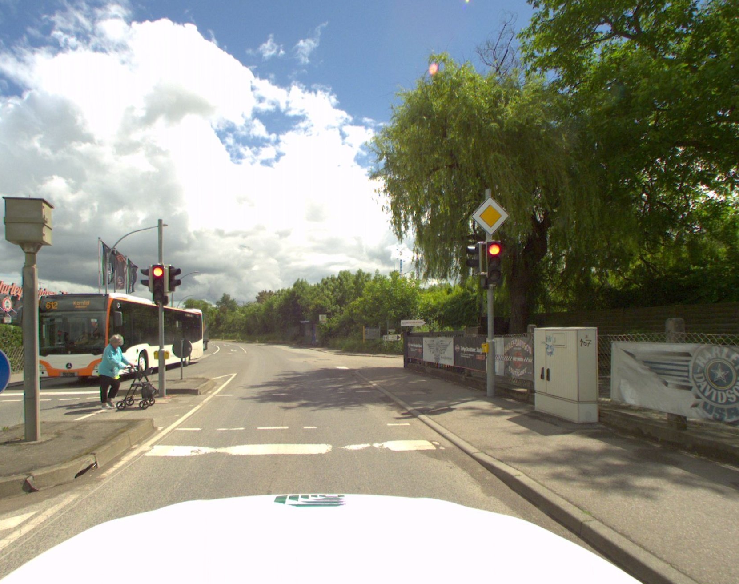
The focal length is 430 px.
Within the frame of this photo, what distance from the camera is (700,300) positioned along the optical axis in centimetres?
1661

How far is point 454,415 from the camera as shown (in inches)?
290

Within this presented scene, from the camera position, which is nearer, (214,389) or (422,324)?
(214,389)

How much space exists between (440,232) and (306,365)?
8.15 metres

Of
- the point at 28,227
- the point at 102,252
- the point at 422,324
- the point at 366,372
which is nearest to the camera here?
the point at 28,227

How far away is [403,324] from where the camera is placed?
34209 millimetres

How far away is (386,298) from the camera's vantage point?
3866 centimetres

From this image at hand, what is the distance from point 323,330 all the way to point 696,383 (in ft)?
134

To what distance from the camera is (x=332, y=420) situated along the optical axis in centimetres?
720

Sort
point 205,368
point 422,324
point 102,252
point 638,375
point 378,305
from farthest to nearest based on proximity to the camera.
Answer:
point 378,305
point 422,324
point 102,252
point 205,368
point 638,375

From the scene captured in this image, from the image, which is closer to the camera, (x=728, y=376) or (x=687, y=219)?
(x=728, y=376)

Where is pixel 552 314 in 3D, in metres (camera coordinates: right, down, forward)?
(8.13, 1.10, 21.29)

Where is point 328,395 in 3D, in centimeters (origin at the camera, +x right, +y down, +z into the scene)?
(-105, 246, 1019)

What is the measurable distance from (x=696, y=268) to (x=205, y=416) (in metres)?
15.9

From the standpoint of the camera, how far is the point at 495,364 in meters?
9.87

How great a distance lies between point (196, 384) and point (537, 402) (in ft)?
26.3

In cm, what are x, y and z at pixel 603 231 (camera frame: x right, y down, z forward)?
(768, -191, 1626)

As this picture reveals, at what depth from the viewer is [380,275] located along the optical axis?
36.6 metres

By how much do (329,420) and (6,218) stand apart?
5389mm

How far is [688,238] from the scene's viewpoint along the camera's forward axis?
2030cm

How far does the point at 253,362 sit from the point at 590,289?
16175mm

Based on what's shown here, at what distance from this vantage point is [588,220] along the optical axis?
1384cm

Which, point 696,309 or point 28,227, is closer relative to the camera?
point 28,227
